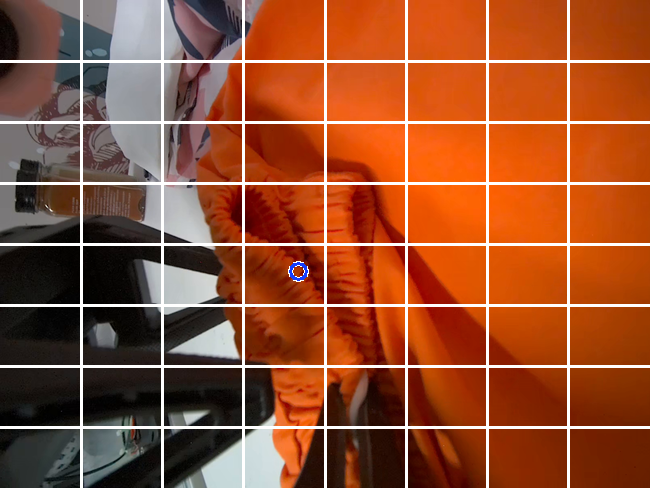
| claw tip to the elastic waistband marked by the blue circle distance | 4.6 cm |
